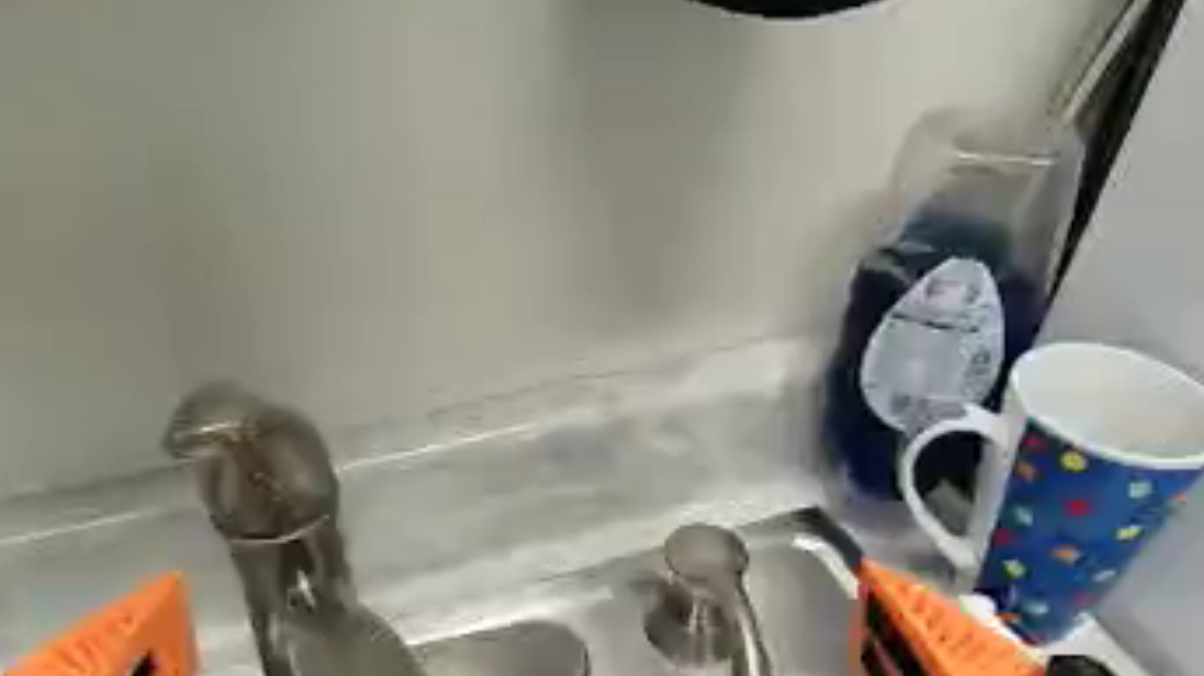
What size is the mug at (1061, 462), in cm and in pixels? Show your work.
Physical size ≈ 13.8 cm
Edges: (956, 568), (1161, 363)
Size in pixels = √((1161 − 956)² + (568 − 363)²) = 290 px
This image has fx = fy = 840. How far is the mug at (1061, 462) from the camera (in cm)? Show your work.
Depth = focal length × physical size / size in pixels = 840 × 13.8 / 290 = 40.0 cm
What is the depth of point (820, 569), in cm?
48.8
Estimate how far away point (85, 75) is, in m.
0.303
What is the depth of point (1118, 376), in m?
0.396
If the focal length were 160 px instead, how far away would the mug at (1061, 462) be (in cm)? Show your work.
Depth = focal length × physical size / size in pixels = 160 × 13.8 / 290 = 7.6 cm
